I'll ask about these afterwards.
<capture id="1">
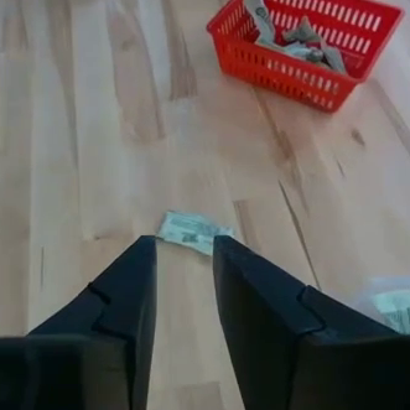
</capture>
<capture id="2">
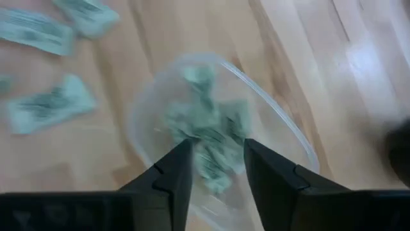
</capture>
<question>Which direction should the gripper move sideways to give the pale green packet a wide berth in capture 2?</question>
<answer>right</answer>
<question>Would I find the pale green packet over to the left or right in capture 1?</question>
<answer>right</answer>
